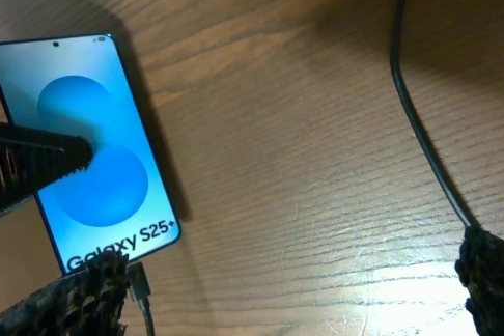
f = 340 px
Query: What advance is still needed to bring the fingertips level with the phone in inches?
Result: That'd be 5.7 in.
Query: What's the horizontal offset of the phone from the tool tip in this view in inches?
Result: Best guess: 5.7 in to the left.
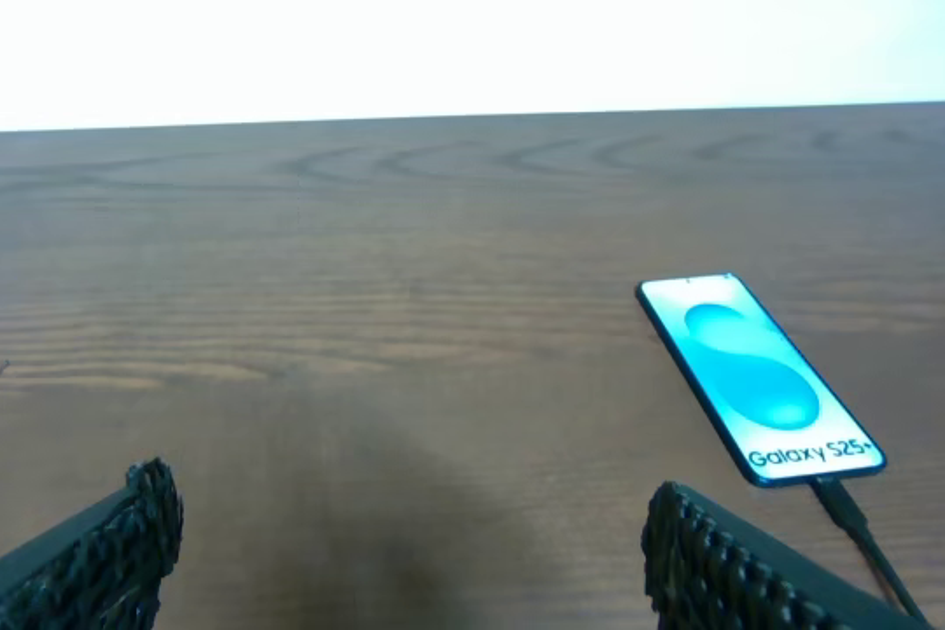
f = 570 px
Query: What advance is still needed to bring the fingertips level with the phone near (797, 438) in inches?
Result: That'd be 6.8 in.
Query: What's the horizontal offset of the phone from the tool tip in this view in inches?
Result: Best guess: 8.2 in to the right.
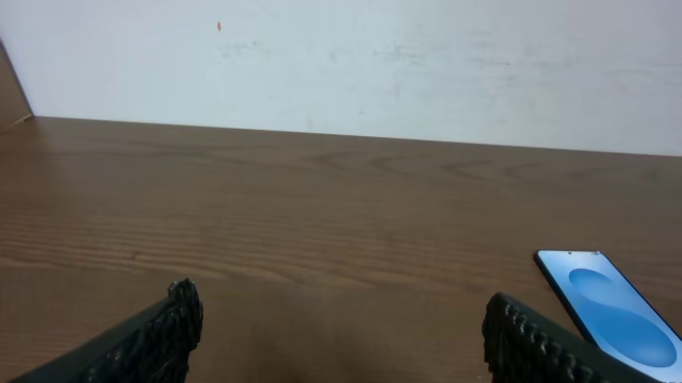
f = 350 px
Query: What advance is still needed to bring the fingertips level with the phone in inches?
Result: That'd be 5.7 in.
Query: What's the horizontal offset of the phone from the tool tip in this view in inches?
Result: Best guess: 9.3 in to the right.
